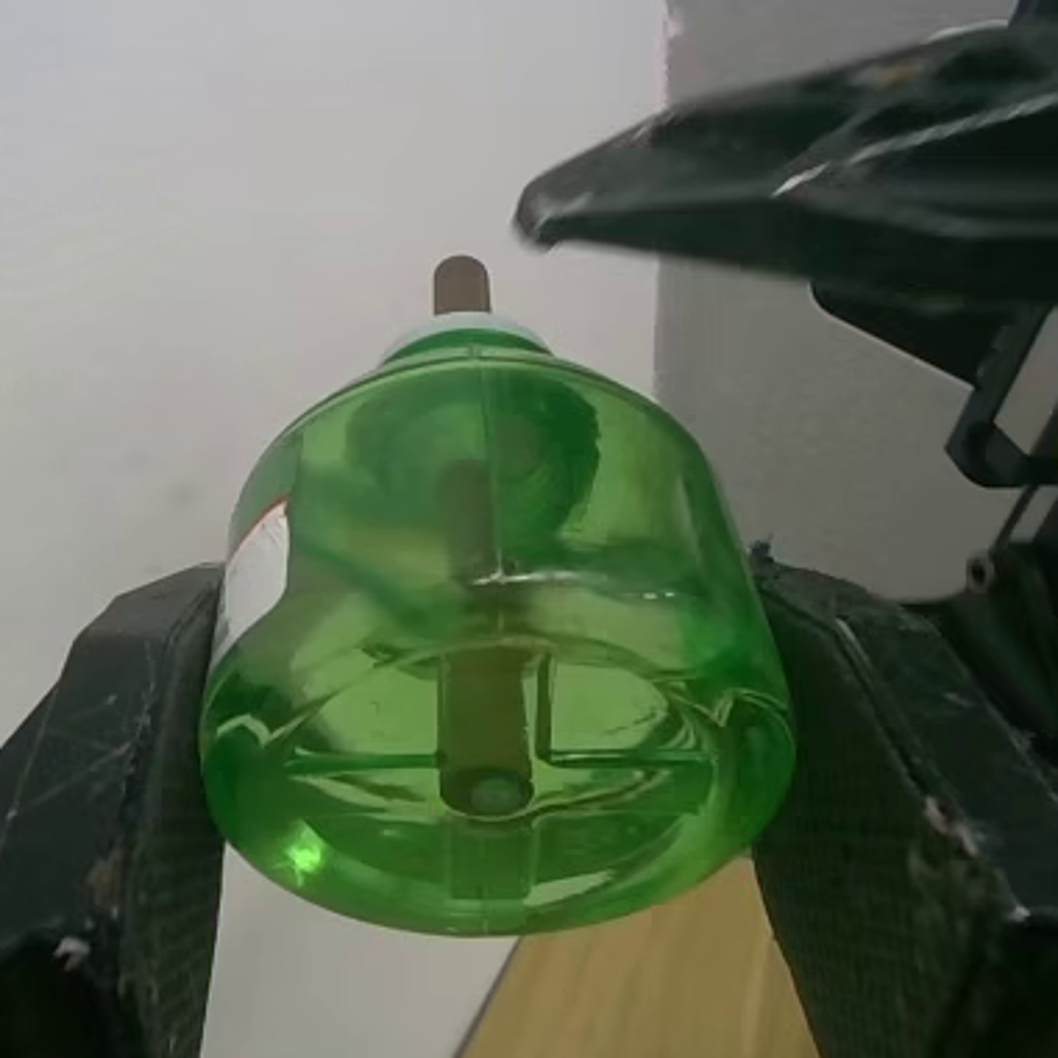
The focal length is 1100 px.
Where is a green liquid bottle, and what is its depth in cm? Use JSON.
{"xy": [499, 691], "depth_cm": 7.3}
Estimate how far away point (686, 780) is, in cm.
7.7
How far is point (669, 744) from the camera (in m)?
0.076
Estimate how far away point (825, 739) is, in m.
0.075
